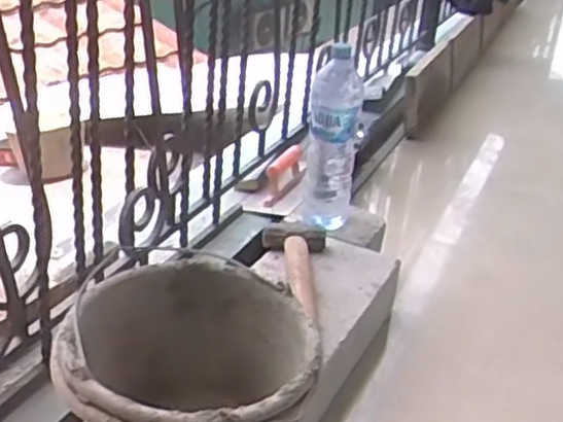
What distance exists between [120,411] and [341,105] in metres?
0.678

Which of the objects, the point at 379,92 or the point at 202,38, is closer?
the point at 202,38

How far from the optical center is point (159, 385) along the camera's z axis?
805 mm

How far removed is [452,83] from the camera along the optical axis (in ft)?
7.369

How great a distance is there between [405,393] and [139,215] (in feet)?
1.479

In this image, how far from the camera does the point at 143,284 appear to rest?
789 mm

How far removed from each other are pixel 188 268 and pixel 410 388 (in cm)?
42.0

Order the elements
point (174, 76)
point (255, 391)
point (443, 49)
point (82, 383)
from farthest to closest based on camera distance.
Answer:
point (443, 49)
point (174, 76)
point (255, 391)
point (82, 383)

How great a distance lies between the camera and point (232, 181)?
1.324 meters

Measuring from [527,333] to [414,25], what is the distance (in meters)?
1.299

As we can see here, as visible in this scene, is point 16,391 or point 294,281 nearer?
point 16,391

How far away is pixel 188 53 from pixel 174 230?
0.275 m

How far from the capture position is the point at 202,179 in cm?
121.0

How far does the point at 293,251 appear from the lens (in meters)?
1.152

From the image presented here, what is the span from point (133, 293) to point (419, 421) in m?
0.445

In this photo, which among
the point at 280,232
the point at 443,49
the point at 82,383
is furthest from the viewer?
the point at 443,49

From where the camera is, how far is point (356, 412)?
39.39 inches

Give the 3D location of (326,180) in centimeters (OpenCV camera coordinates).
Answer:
(7.3, -4.9, 118.1)

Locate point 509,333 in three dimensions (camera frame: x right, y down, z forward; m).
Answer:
(0.374, 0.202, 1.203)

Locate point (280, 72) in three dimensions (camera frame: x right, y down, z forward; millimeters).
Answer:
(-2, -266, 1399)

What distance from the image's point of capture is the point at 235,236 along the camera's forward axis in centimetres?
125.5

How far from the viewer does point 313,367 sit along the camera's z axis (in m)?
0.665

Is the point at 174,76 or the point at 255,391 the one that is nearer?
the point at 255,391
